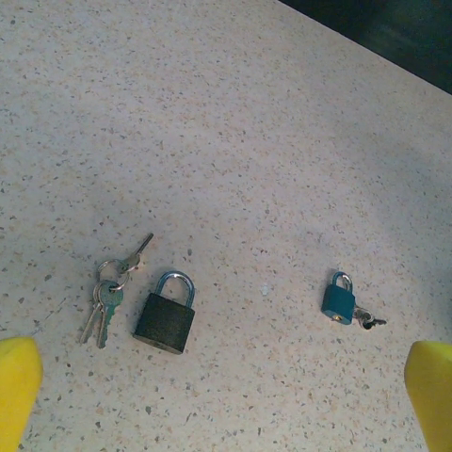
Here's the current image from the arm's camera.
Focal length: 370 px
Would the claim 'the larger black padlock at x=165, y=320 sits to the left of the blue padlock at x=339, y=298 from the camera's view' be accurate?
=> yes
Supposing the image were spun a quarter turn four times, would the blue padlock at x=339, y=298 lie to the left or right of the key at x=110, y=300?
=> right
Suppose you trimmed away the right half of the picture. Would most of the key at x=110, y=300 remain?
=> yes
